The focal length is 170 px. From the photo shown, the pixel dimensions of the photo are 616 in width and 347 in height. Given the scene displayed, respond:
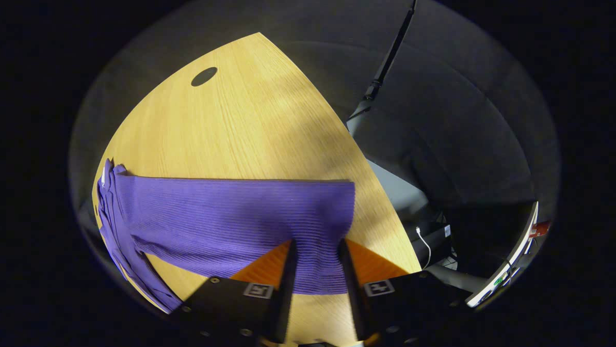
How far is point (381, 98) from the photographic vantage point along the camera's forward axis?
580 mm

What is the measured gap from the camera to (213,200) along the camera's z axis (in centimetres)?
15.4

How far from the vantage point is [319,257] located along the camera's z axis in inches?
5.22

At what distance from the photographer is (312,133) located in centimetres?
16.4

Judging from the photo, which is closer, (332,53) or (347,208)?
(347,208)

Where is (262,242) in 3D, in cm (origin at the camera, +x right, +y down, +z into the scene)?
(-4.4, 7.5, 14.1)

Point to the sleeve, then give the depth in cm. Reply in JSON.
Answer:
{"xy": [229, 215], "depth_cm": 15.0}

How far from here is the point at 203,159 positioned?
0.541 ft

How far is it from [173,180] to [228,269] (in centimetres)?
14.0

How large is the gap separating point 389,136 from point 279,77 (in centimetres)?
66.7

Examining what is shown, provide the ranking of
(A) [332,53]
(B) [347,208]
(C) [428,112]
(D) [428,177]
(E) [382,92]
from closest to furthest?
(B) [347,208], (A) [332,53], (C) [428,112], (E) [382,92], (D) [428,177]

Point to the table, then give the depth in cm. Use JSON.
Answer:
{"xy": [239, 122], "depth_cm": 17.1}

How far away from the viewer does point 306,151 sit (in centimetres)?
16.1

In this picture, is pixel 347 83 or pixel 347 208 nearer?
pixel 347 208

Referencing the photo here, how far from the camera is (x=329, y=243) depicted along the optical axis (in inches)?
5.44

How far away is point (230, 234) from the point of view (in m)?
0.144

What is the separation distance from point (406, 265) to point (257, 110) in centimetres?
25.9

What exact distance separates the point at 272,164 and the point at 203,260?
0.491ft

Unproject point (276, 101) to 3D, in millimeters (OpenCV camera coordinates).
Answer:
(-37, -95, 174)
